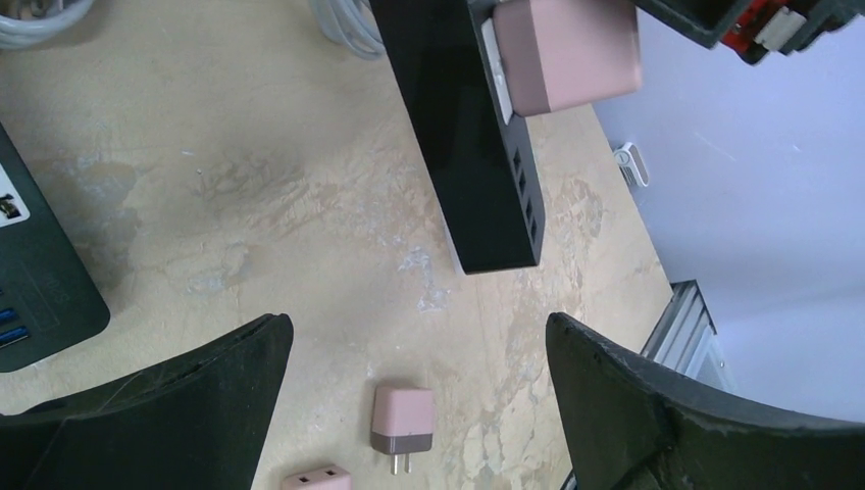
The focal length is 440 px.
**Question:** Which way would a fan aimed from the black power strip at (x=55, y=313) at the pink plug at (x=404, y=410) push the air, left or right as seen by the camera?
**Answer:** right

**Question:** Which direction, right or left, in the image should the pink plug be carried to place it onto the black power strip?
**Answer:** left

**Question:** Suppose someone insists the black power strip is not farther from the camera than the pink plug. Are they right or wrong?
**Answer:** right

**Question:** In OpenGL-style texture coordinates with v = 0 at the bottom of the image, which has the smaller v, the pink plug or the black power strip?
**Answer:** the pink plug

